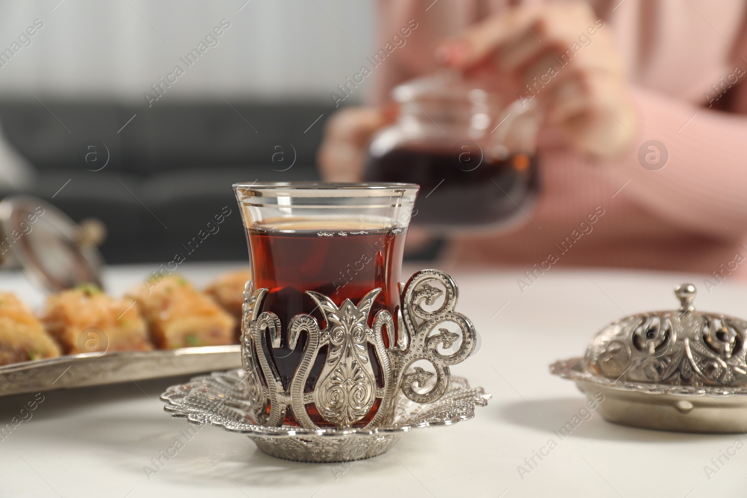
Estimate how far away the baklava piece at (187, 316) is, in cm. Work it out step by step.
Edges: (126, 295), (233, 342)
Physical span: about 4.7 cm
Span in the image = sqrt((233 - 126)^2 + (342 - 295)^2) = 117 px
Focal length: about 1710 px
Depth = focal length * physical span / span in the image = 1710 * 4.7 / 117 = 68.7 cm
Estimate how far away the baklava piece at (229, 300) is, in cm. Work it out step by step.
Edges: (206, 287), (240, 325)
Physical span: about 2.2 cm
Span in the image = sqrt((240 - 206)^2 + (325 - 287)^2) = 51 px
Depth = focal length * physical span / span in the image = 1710 * 2.2 / 51 = 73.8 cm
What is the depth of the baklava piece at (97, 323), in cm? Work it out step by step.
Edges: (41, 320), (141, 316)
Physical span: about 4.0 cm
Span in the image = sqrt((141 - 41)^2 + (320 - 316)^2) = 100 px
Depth = focal length * physical span / span in the image = 1710 * 4.0 / 100 = 68.4 cm
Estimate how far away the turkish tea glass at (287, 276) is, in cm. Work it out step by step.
Edges: (325, 183), (325, 427)
Physical span: about 8.5 cm
Span in the image = 427 - 183 = 244 px
Depth = focal length * physical span / span in the image = 1710 * 8.5 / 244 = 59.6 cm
